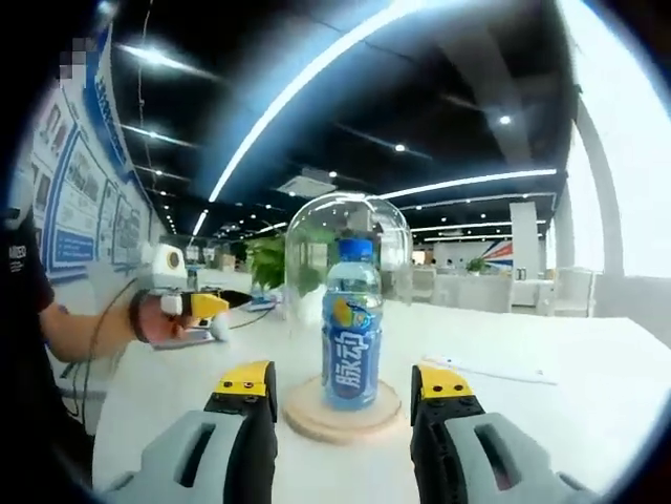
Need depth of the Mizone bottle seen at (352,334) from the camera.
A. 226 mm B. 674 mm C. 390 mm D. 131 mm
A

Depth reading at pixel (501,189)?
A. 2138 mm B. 3656 mm C. 6255 mm D. 10699 mm
B

which of pixel (263,434) and pixel (405,80) does the camera see from farther away
A. pixel (405,80) B. pixel (263,434)
A

Tell me the distance from the viewpoint to pixel (278,399).
A. 260 mm B. 128 mm
A

How far from the camera would you say pixel (473,234) is?
A. 46578 mm B. 10032 mm C. 4656 mm D. 21616 mm
C

Depth reading at pixel (337,444)?
A. 90 mm B. 177 mm C. 348 mm D. 687 mm
B

